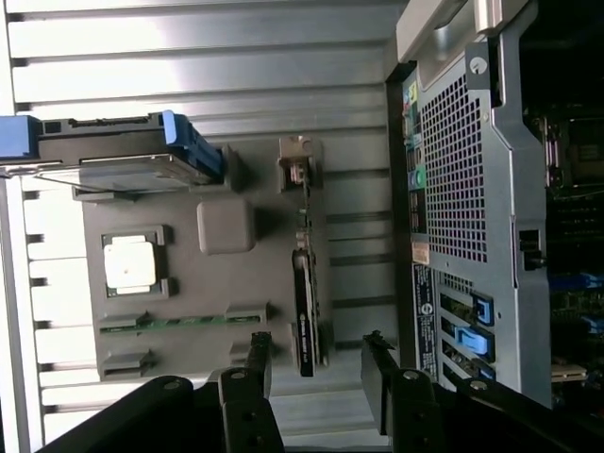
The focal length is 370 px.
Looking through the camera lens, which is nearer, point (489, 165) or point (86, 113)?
point (489, 165)

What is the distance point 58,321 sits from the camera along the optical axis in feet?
1.117

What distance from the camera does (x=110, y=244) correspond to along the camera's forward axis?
1.044 feet

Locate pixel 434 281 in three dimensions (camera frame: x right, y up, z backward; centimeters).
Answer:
(11.9, -4.5, -33.1)

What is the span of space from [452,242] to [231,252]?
0.149 metres

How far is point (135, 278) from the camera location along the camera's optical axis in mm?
318

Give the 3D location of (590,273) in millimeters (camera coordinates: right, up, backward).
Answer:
(259, -38, -329)

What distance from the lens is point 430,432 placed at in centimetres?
7.6

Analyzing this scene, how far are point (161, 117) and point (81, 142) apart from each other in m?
0.041

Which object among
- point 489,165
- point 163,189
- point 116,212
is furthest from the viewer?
point 116,212

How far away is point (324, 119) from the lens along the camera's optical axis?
0.341 m

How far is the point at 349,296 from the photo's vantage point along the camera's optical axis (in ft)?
1.135

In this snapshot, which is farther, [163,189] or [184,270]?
[184,270]

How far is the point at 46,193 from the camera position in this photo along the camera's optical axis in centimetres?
33.7

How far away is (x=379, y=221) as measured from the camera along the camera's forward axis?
1.131ft

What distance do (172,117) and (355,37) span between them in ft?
0.766

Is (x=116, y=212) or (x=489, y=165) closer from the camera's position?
(x=489, y=165)

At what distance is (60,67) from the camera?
335 millimetres

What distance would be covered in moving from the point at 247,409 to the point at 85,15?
0.391m

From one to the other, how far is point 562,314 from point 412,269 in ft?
0.479

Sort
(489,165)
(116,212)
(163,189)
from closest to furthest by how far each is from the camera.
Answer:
1. (489,165)
2. (163,189)
3. (116,212)

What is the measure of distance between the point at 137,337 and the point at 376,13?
0.367 m

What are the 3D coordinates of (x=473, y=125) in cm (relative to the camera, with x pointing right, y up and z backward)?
(9.9, 6.0, -21.3)
